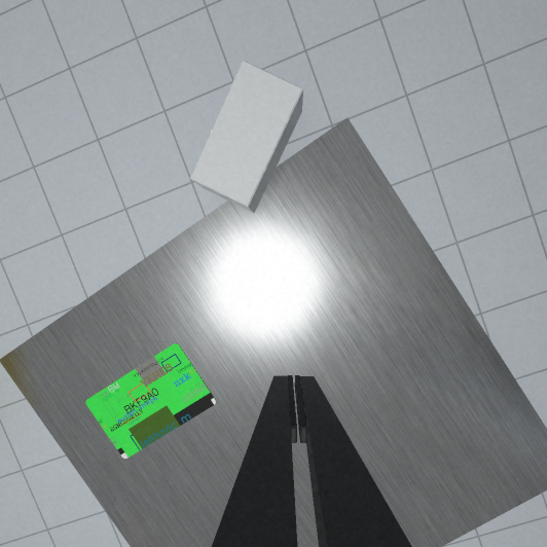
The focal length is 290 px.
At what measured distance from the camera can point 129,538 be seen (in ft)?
0.75

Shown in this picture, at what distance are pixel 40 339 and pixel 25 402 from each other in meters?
0.05

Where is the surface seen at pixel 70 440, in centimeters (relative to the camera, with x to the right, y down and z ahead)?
(-15.5, 12.8, 22.5)

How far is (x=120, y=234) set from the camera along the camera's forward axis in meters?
0.21

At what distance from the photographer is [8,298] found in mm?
222

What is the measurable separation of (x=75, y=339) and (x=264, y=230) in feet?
0.53

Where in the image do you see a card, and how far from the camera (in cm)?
(150,401), 21.8 cm

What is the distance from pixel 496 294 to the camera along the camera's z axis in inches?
7.80

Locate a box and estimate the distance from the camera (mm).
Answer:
(249, 136), 172 mm

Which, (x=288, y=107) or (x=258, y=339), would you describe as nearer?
(x=288, y=107)

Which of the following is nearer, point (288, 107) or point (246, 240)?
point (288, 107)

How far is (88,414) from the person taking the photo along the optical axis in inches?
8.76

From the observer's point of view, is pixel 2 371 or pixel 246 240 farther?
pixel 2 371

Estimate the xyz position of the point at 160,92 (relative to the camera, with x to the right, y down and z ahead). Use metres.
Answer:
(-0.078, -0.126, 0.204)

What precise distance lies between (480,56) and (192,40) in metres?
0.19

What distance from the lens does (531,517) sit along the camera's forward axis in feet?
0.68

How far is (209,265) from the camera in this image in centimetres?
20.8

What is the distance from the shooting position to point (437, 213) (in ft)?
0.65

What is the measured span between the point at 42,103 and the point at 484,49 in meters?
0.30
